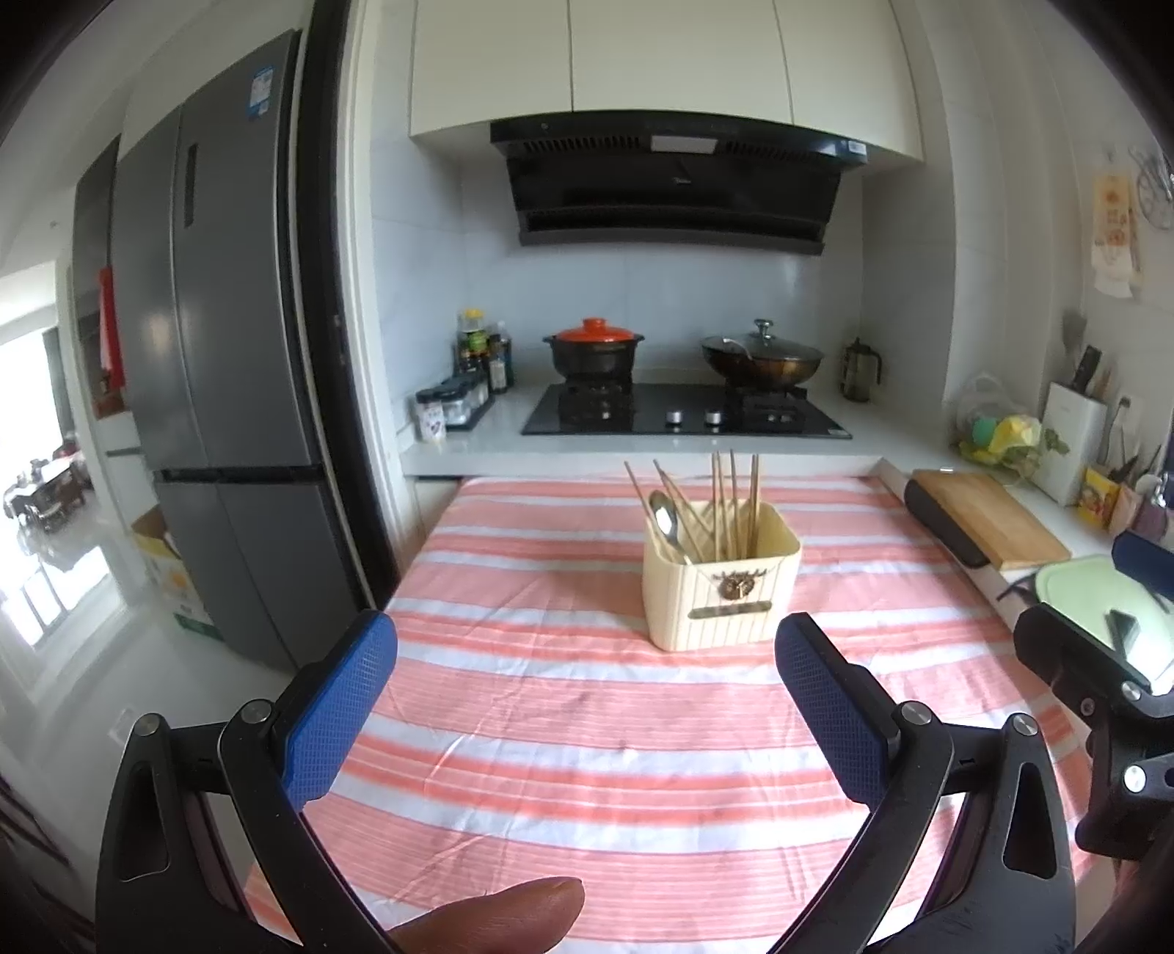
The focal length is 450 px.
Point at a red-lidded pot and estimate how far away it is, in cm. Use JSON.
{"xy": [596, 349], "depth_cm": 100.6}
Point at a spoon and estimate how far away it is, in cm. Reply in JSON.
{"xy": [666, 518], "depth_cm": 51.7}
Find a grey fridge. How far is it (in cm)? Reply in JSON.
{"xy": [205, 379], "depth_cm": 78.8}
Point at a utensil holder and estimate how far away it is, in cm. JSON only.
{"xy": [731, 601], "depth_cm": 44.6}
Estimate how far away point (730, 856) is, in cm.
25.7
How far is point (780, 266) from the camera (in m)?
1.16
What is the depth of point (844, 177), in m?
0.99
